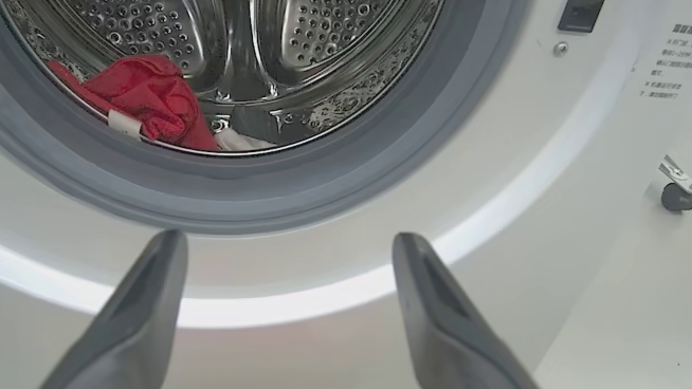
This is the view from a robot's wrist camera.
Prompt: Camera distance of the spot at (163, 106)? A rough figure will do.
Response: It's 15 inches away.

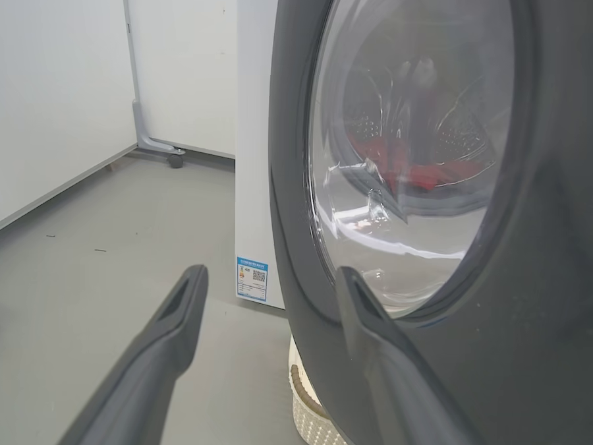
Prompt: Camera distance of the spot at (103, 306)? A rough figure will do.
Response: It's 26 inches away.

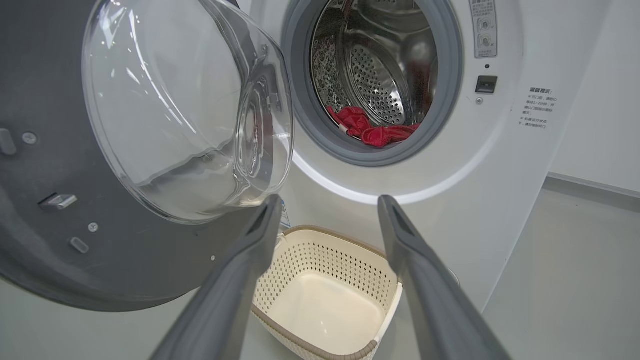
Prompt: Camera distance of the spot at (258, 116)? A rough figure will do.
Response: It's 13 inches away.

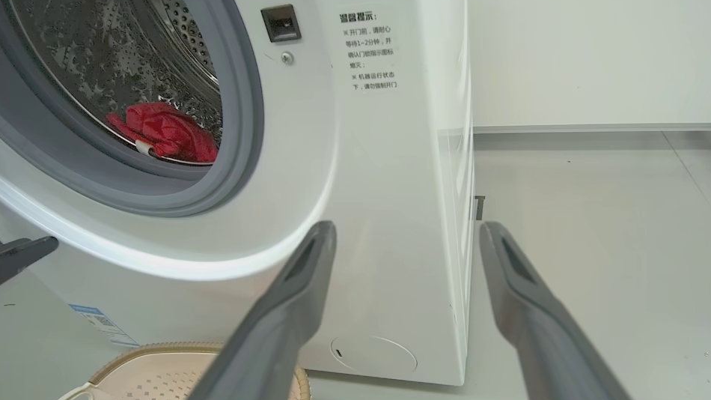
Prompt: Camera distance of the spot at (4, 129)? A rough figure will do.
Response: It's 15 inches away.

